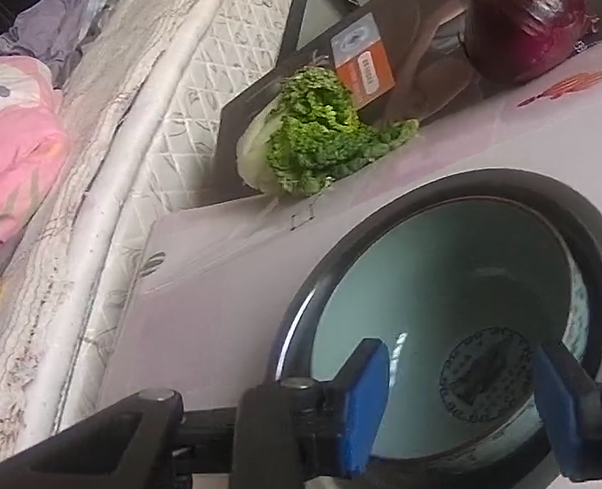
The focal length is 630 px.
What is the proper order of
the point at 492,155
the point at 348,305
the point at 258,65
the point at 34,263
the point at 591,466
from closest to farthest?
1. the point at 591,466
2. the point at 348,305
3. the point at 492,155
4. the point at 34,263
5. the point at 258,65

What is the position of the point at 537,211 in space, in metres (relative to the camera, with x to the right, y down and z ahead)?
(0.090, -0.012, 0.234)

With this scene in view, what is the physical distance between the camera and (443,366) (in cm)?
28.7

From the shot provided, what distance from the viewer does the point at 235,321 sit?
1.418ft

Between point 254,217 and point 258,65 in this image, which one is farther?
point 258,65

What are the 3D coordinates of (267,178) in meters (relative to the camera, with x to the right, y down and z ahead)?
(-0.029, -0.055, 0.544)

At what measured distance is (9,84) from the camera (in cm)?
103.2

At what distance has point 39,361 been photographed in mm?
574

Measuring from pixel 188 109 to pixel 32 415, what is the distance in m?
0.54

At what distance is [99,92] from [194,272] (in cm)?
56.3

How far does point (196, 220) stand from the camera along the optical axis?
0.62m

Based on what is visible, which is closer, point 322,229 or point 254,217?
point 322,229

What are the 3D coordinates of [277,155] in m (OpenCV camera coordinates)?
(-0.020, -0.071, 0.519)

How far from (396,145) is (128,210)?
0.40 meters

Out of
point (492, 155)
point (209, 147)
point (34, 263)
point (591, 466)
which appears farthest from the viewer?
point (209, 147)

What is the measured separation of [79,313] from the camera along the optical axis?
63.8cm

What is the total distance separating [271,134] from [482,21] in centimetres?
20.0

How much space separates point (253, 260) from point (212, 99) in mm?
605

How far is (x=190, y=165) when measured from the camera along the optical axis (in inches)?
35.75

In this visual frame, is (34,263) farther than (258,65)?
No

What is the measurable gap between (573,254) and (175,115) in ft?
2.51

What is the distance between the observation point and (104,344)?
66.6 centimetres

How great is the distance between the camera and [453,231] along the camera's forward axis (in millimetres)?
270
